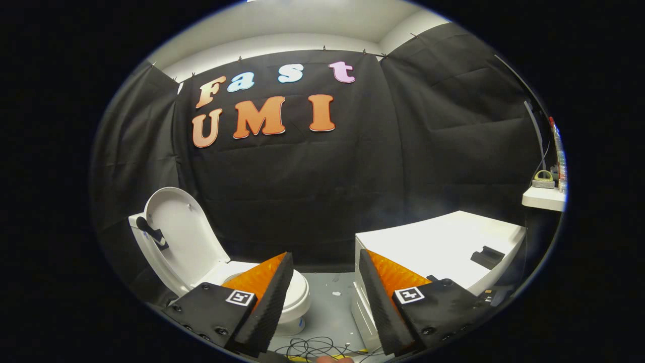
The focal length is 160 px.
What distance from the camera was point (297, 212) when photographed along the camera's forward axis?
110.7cm

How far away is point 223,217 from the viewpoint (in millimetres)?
1122

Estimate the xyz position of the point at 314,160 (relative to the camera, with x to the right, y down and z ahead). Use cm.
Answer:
(-8.8, -21.1, 107.2)

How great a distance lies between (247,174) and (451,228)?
3.935ft

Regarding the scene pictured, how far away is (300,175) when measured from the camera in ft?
3.546

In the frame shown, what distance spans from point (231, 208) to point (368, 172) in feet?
3.469

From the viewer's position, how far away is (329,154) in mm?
1069

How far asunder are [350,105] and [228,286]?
1.233m

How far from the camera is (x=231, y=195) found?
3.586 ft

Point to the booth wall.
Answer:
(322, 191)

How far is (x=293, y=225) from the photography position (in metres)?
1.117

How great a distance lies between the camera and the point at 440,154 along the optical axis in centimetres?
79.7

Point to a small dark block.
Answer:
[487,257]

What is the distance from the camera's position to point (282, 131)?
3.415 feet

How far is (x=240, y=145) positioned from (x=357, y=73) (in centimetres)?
111.8

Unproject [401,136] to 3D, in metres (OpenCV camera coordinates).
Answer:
(0.535, -0.430, 1.050)
